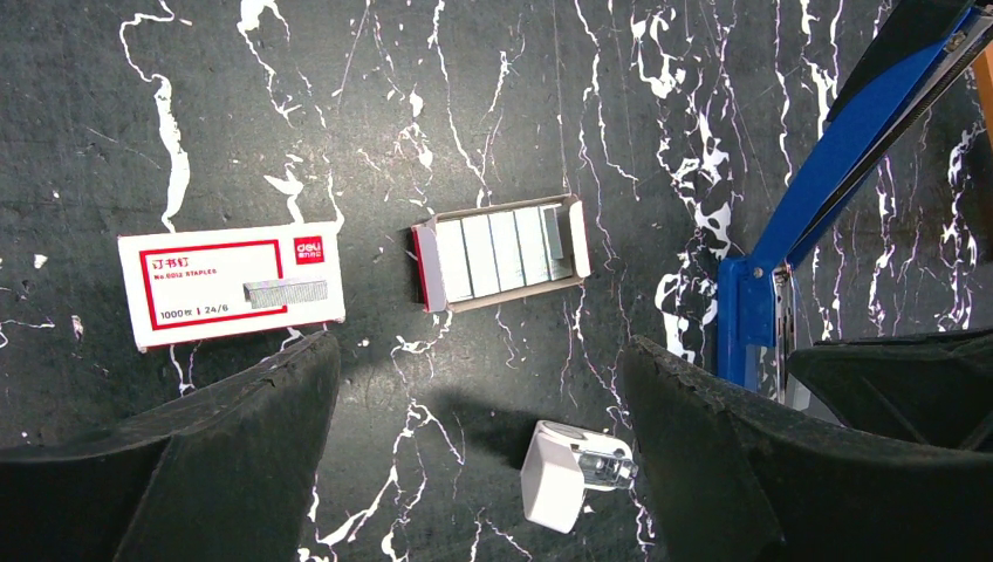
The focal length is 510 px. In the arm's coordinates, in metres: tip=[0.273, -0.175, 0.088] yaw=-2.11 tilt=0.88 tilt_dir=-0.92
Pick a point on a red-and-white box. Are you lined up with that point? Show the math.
Red-and-white box: at (218, 283)
Spot straight below the gripper: (409, 314)
Gap right in the image ≈ -0.072 m
Gap up in the image ≈ 0.017 m
Image right, in the arm's axes = (cos(yaw), sin(yaw)) = (cos(-2.11), sin(-2.11)) = (-0.513, -0.858)
Image up, in the arm's axes = (-sin(yaw), cos(yaw)) = (0.858, -0.513)
Move = gap right × image right + gap up × image up = -0.072 × (-0.513, -0.858) + 0.017 × (0.858, -0.513) = (0.052, 0.053) m
Target = tip + move = (0.273, -0.175) + (0.052, 0.053) = (0.325, -0.122) m
Length of the move = √(0.052² + 0.053²) = 0.074 m
Lined up (within 0.02 m)? 0.074 ≥ 0.02, so no
